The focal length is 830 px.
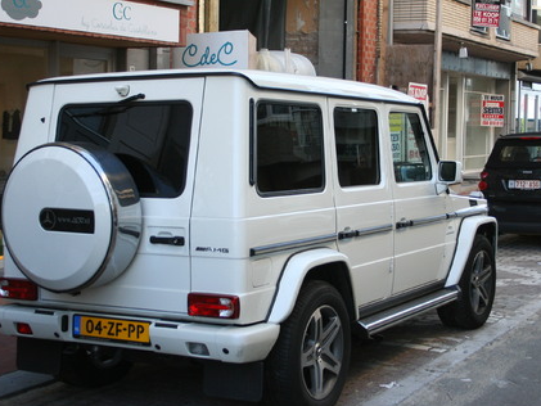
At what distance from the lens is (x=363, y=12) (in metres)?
15.5

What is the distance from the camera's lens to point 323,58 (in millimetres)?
15977

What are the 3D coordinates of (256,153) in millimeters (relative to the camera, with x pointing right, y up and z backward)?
(-78, 273, -4564)

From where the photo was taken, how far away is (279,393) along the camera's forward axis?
15.4 ft

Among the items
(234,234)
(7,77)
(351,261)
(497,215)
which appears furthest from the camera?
(497,215)

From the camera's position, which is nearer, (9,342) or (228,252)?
(228,252)

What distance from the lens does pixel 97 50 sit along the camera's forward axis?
35.9ft

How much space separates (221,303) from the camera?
4.37m

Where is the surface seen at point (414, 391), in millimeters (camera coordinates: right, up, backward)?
(972, -1270, -5582)

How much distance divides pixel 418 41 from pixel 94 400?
13.9 metres

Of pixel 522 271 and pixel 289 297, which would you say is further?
pixel 522 271

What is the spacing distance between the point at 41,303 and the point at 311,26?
11987mm

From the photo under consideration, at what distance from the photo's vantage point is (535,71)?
2619 centimetres

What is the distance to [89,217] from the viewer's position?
443 cm

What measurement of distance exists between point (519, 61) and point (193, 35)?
1544cm

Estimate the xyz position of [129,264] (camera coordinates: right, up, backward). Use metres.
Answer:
(-0.78, -0.34, -4.63)

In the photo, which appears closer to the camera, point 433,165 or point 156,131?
point 156,131

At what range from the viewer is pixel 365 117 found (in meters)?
5.67

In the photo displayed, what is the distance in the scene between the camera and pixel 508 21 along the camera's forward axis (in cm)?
2092

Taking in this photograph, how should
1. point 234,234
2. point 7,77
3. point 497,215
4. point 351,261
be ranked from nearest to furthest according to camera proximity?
point 234,234, point 351,261, point 7,77, point 497,215

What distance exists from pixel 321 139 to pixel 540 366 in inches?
99.3

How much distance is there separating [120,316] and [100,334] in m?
0.16

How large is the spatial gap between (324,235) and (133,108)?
137cm
